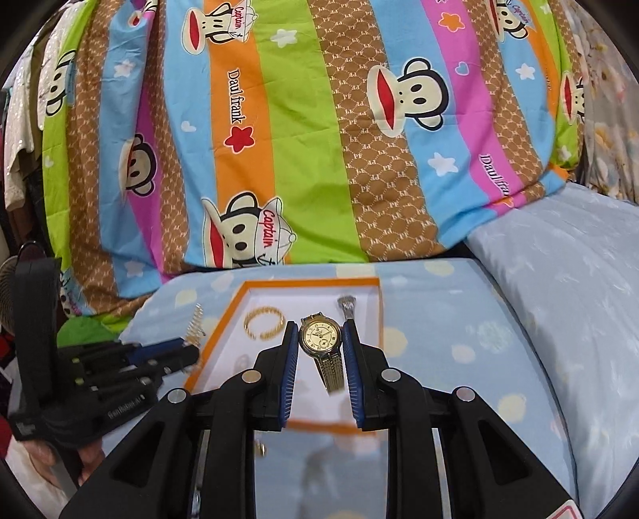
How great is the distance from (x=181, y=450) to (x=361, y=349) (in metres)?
0.073

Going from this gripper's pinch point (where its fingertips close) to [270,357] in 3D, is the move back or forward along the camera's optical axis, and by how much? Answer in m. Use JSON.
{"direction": "back", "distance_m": 0.040}

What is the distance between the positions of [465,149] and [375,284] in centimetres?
37.9

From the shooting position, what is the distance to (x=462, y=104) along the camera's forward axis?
1.337 ft

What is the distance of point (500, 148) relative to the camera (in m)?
0.421

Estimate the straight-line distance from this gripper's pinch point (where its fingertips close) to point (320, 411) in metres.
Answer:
0.136

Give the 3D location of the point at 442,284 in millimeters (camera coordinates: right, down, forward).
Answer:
(180, 23, 335)

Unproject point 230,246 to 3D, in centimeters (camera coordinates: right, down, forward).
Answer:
(-18.9, -4.7, 49.1)

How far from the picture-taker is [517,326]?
0.236 m

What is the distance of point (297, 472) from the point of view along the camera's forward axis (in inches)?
6.50

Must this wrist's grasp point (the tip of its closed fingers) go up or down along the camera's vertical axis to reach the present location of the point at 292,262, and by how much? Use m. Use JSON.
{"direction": "up", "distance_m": 0.048}

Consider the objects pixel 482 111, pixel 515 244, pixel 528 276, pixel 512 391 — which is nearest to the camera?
pixel 512 391

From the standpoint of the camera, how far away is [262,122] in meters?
0.468

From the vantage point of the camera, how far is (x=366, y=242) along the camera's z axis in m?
0.439

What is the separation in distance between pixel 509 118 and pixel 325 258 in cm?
59.7

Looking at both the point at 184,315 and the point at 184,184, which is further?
the point at 184,184

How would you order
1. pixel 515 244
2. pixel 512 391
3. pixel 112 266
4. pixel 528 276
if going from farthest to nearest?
pixel 112 266 → pixel 515 244 → pixel 528 276 → pixel 512 391

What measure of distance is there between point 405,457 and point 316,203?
0.462 m

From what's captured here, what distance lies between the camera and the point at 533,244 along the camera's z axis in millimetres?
297

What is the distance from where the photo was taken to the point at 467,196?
0.403 m

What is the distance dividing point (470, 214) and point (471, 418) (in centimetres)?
43.3

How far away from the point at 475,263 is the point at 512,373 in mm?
212

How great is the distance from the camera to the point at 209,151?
464 millimetres

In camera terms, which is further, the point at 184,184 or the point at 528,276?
the point at 184,184

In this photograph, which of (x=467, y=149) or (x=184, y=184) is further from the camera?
(x=184, y=184)

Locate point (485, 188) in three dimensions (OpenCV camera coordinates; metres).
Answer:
(0.335, -0.165, 0.406)

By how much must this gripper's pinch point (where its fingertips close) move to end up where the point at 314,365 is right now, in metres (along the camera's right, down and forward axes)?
(-0.008, 0.073, 0.137)
